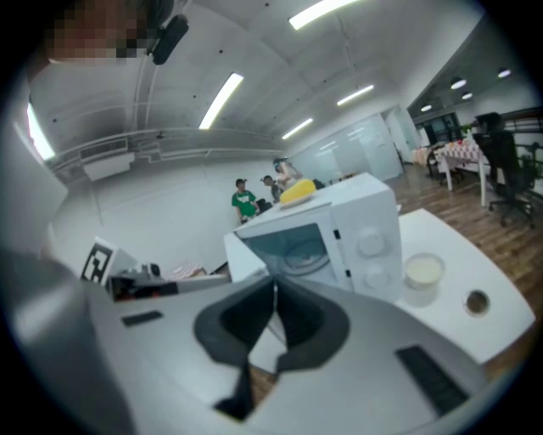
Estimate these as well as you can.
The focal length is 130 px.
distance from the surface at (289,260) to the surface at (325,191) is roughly 0.3 m
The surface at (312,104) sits 3.7 m from the camera.
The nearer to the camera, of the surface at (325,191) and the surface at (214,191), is the surface at (325,191).
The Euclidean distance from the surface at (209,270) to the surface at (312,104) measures 6.1 m.
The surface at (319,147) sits 4.7 m from the camera.
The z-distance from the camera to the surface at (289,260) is 0.5 m.
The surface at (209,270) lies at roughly 2.6 m from the camera.
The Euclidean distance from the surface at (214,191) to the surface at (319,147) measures 4.3 m.
